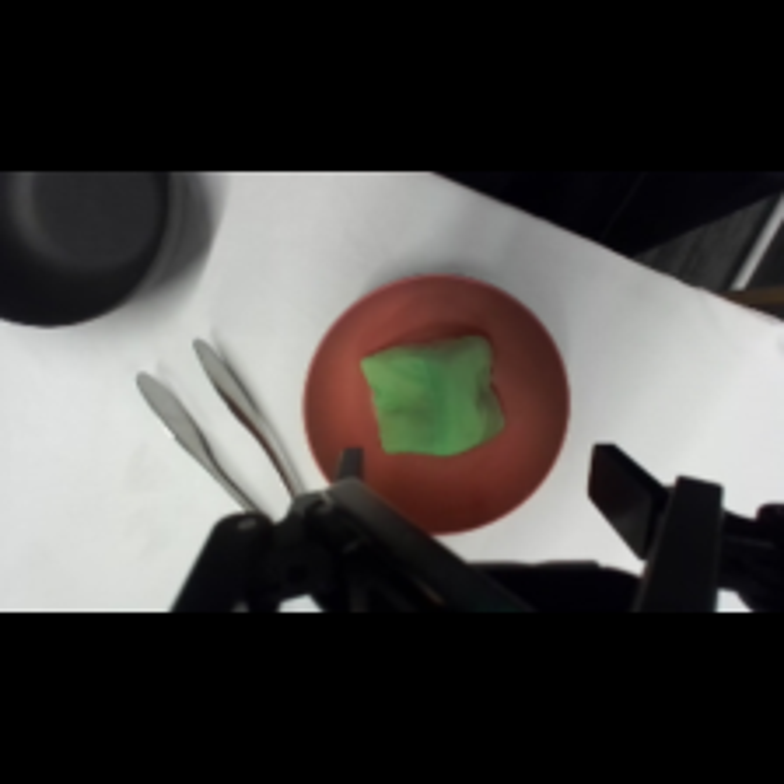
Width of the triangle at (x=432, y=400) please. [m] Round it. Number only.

0.09

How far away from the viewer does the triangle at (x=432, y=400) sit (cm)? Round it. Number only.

30

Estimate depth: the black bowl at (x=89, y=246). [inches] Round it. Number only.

12

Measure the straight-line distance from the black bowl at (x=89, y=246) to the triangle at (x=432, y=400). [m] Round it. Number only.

0.28

